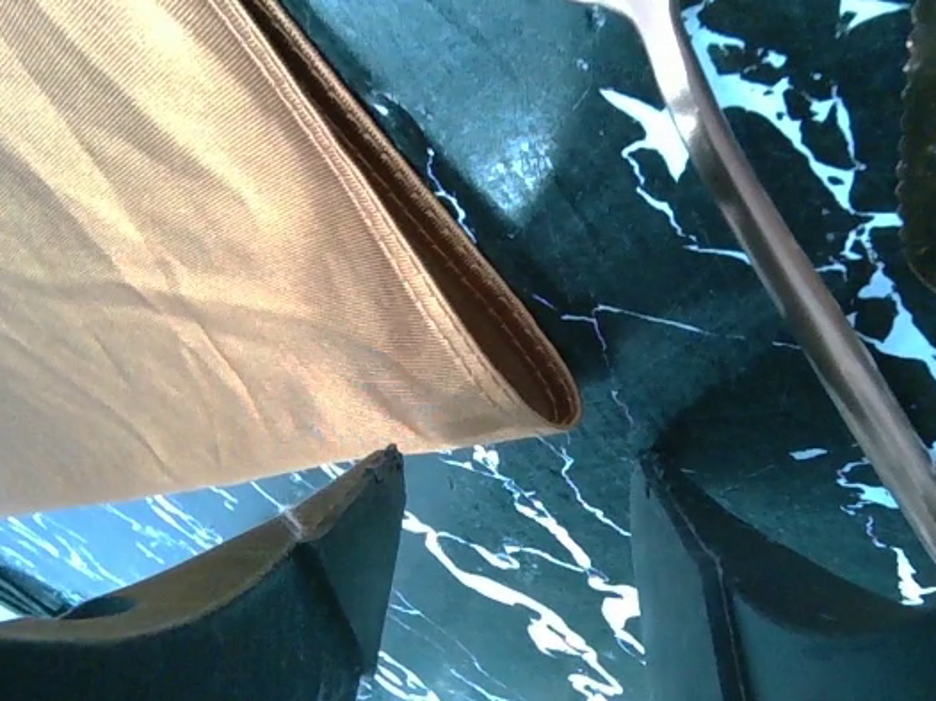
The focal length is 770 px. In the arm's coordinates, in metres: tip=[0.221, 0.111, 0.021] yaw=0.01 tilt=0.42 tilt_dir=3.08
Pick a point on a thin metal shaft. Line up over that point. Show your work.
Thin metal shaft: at (846, 369)
Where the gripper would land: (527, 439)
Offset right in the picture: about 0.050 m
Offset up in the picture: about 0.049 m
Picture right, in the arm's axes = (cos(yaw), sin(yaw)) = (cos(0.01), sin(0.01)) = (1.000, 0.010)
Picture up, in the arm's axes = (-sin(yaw), cos(yaw)) = (-0.010, 1.000)
Move = offset right * picture right + offset up * picture up = 0.050 * (1.000, 0.010) + 0.049 * (-0.010, 1.000) = (0.050, 0.050) m
New position = tip + move = (0.221, 0.111) + (0.050, 0.050) = (0.271, 0.161) m
Length of the move = sqrt(0.050^2 + 0.050^2) = 0.071 m
Lined up before the move (within 0.02 m)? 0.071 >= 0.02, so no
